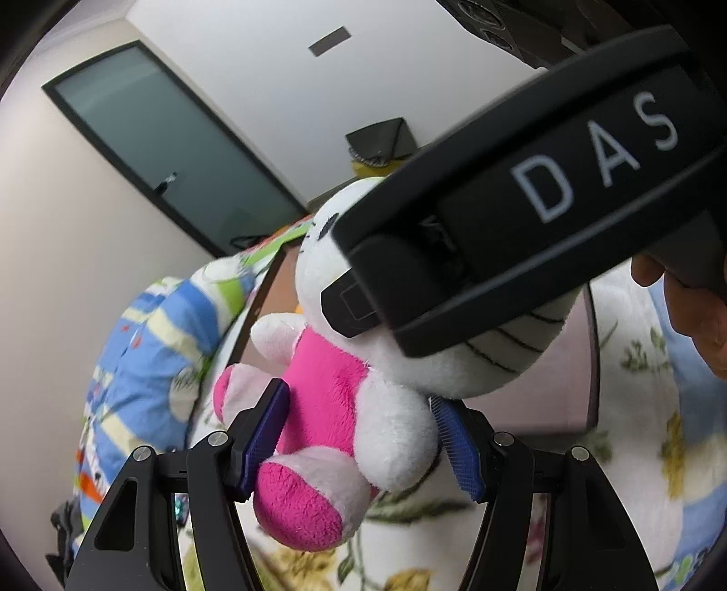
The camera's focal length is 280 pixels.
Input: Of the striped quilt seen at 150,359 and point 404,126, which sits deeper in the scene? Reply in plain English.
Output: Point 404,126 is more distant.
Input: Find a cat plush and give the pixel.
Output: 336,400
